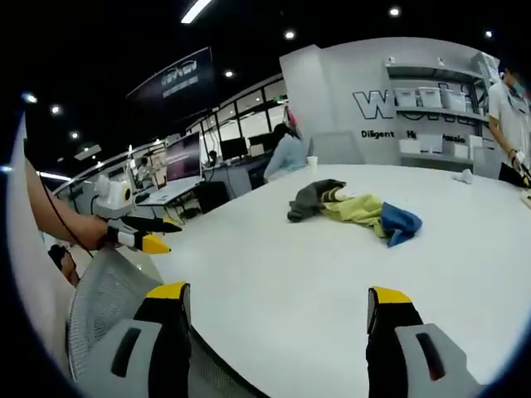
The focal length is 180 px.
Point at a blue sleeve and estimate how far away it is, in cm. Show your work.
Position in the image: (280, 152)
Opposite edges: (269, 177), (286, 141)
Size in pixels = √((286 − 269)² + (177 − 141)²) = 40 px
True size ≈ 52.8 cm
Depth = focal length × true size ÷ size in pixels = 180 × 52.8 ÷ 40 = 237.6 cm
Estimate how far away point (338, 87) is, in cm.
216.6
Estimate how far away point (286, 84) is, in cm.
245.5
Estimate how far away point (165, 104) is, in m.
0.615
